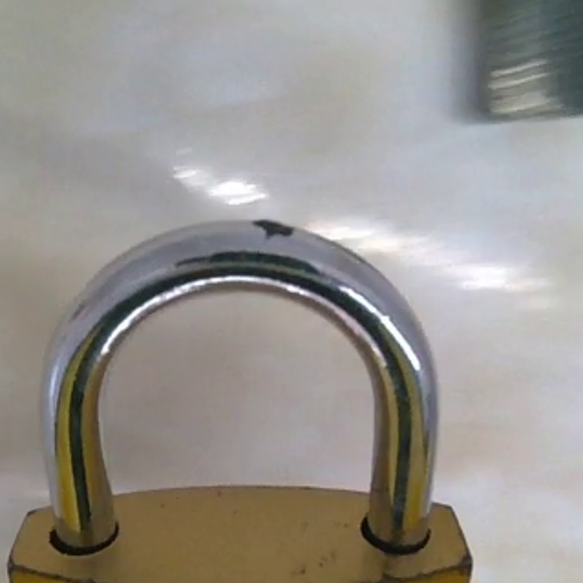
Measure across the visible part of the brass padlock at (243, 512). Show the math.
Physical size ≈ 4.7 cm
Edges: (31, 512), (452, 512)
Size in the image = 452 − 31 = 421 px
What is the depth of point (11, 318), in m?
0.111
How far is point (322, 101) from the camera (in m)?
0.111
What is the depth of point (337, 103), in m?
0.112
